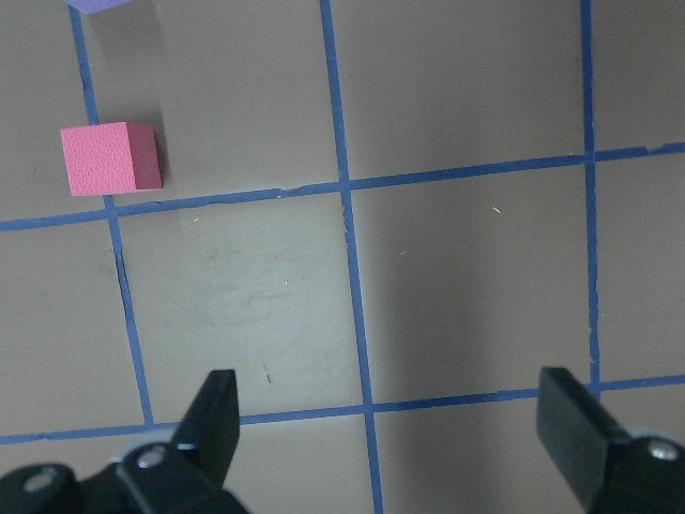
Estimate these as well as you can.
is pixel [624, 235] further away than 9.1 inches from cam yes
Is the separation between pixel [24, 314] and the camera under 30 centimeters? no
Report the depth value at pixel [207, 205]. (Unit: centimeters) 50.8 centimeters
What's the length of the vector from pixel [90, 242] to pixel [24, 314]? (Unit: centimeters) 11.2 centimeters
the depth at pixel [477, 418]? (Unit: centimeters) 53.9 centimeters
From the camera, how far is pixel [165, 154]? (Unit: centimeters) 50.0 centimeters
